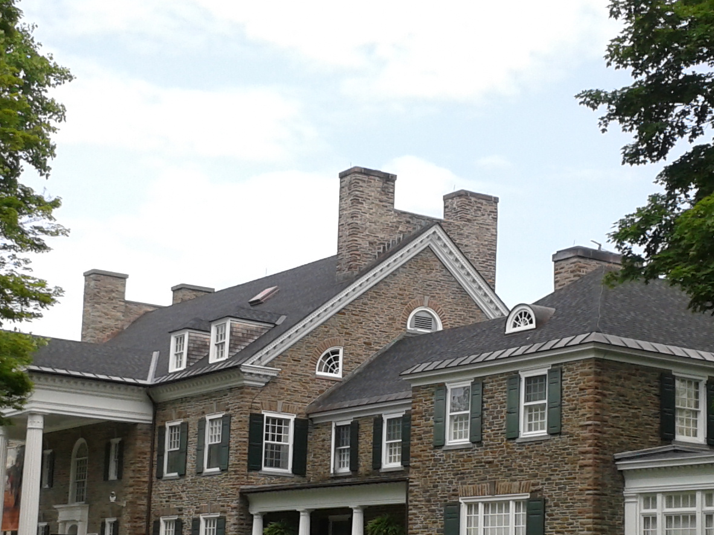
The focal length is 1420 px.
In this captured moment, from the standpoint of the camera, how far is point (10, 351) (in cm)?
2546

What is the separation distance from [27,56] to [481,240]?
2643cm

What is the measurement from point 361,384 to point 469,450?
9.82 metres

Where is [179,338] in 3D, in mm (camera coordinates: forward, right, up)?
(47247, -5908, -2361)

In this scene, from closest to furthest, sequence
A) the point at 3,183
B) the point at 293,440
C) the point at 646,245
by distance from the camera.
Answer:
the point at 646,245 < the point at 3,183 < the point at 293,440

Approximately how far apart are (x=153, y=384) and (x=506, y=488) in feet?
59.2

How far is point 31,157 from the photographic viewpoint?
2629 cm

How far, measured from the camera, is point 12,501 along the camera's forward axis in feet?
168

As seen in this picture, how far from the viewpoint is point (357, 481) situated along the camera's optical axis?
121 ft

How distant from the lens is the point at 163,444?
46106 mm

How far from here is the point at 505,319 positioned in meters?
36.8

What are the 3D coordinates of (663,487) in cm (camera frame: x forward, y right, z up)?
(2914, 635, -455)

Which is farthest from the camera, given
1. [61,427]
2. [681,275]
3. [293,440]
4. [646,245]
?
[61,427]

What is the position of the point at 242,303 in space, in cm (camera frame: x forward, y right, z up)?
(5188, -418, -134)

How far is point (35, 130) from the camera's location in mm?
26543

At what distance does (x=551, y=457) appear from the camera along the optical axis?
30833 mm

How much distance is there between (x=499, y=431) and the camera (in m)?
32.4

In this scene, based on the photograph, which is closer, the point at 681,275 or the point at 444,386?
the point at 681,275

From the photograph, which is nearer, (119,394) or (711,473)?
(711,473)

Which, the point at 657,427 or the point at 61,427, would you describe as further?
the point at 61,427

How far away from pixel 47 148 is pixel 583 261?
17.4 meters

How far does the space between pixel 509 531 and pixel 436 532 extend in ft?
8.37

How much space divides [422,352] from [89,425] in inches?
571
